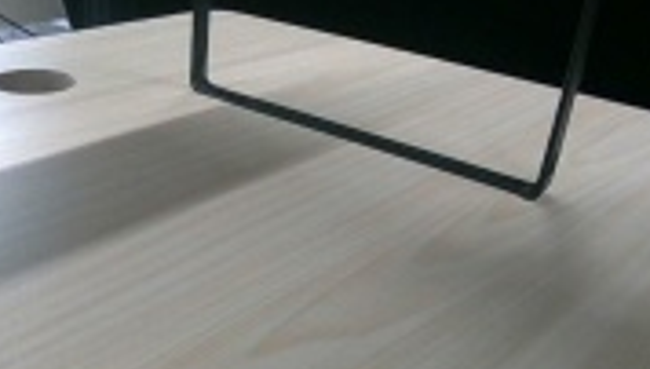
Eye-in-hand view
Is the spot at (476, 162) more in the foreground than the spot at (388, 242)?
No.
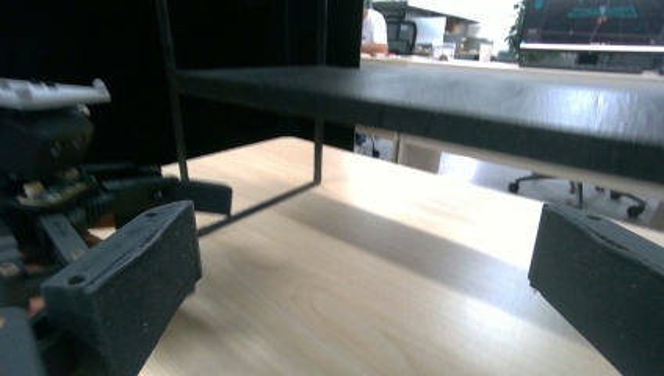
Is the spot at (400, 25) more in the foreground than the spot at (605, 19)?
No.
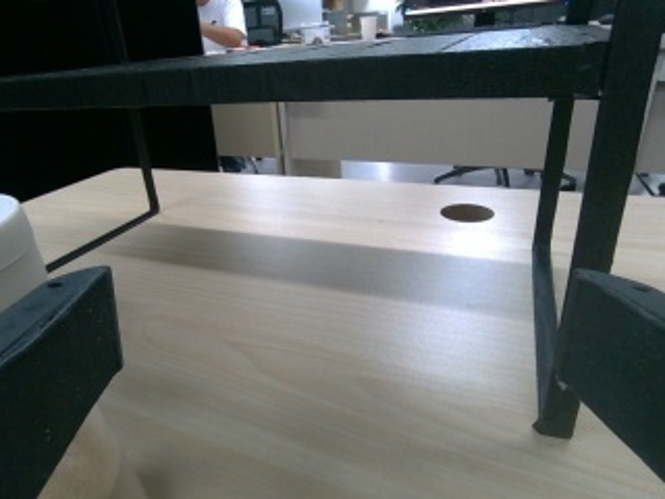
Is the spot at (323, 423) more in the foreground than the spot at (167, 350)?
Yes.
